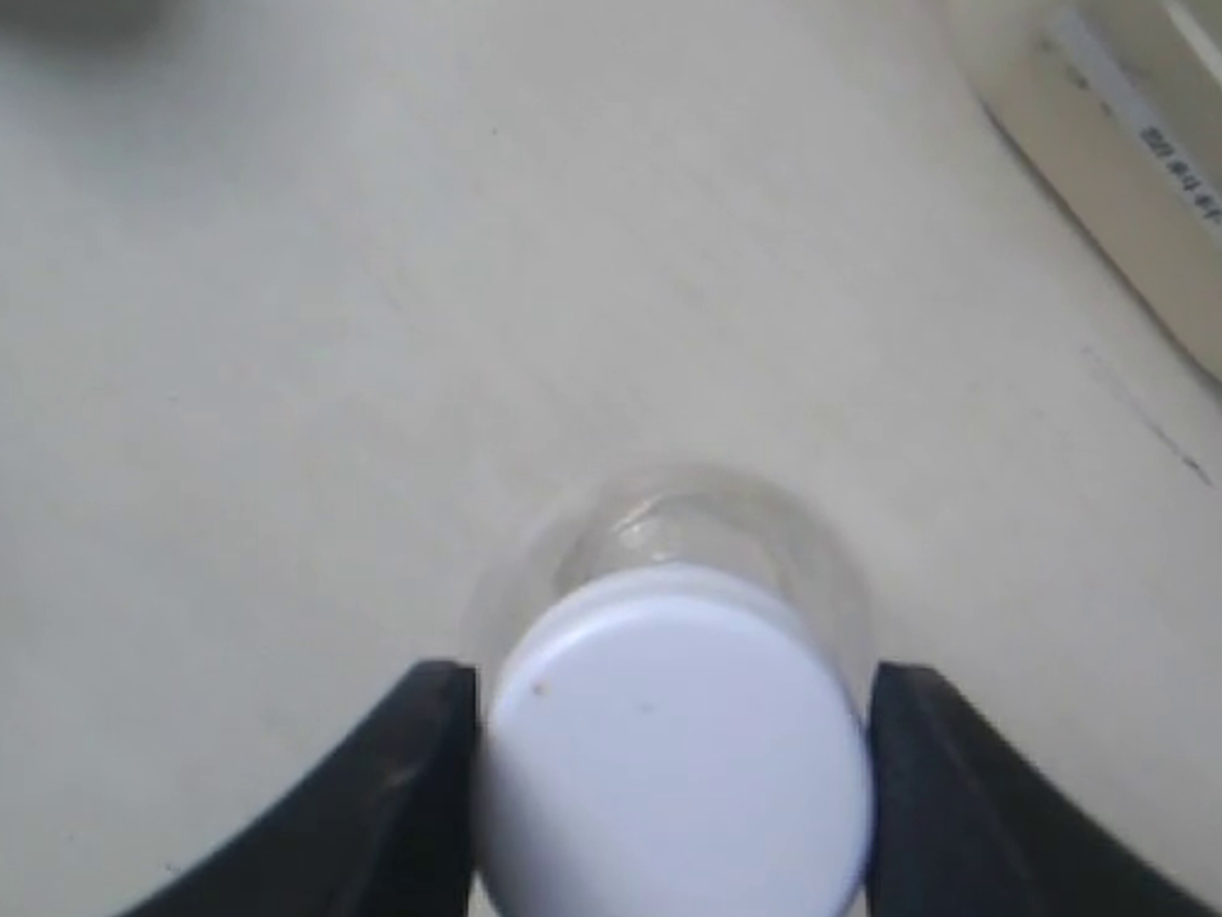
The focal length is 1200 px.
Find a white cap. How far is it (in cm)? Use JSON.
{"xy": [718, 840], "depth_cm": 8.4}
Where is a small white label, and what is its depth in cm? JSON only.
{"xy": [1069, 30], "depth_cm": 21.1}
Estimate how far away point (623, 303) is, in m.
0.269
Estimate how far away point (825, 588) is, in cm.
27.3
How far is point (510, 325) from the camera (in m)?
0.267
